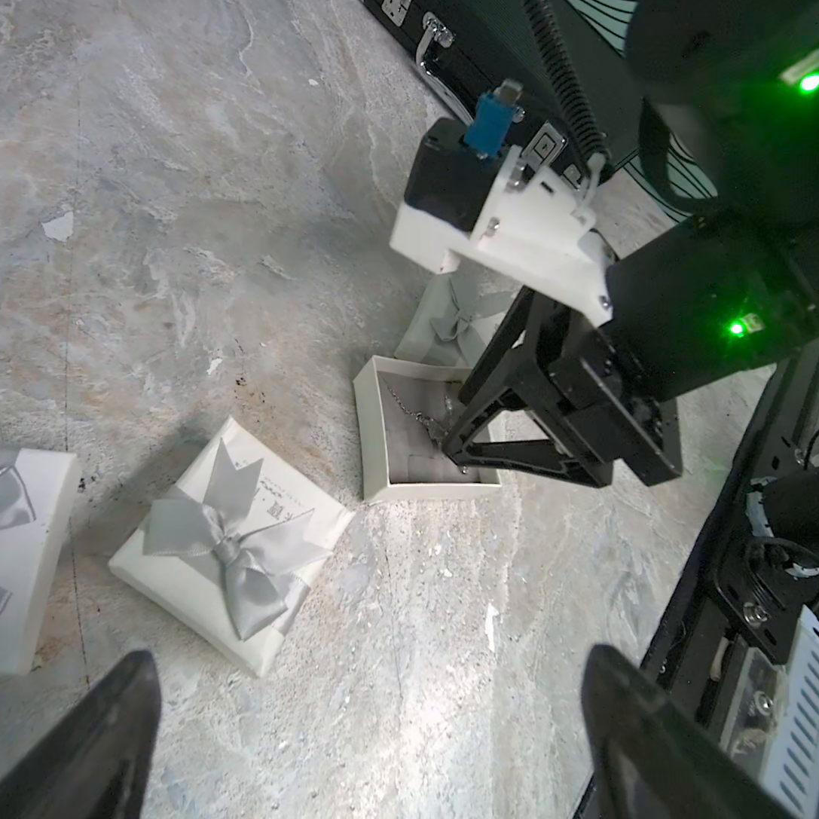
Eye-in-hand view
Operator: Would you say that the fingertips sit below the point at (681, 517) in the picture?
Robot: Yes
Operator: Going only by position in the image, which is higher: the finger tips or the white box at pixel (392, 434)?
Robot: The white box at pixel (392, 434)
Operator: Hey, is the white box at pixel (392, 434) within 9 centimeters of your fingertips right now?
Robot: No
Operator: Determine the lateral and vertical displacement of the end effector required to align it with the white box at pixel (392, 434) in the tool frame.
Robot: 1.3 centimeters right, 7.8 centimeters down
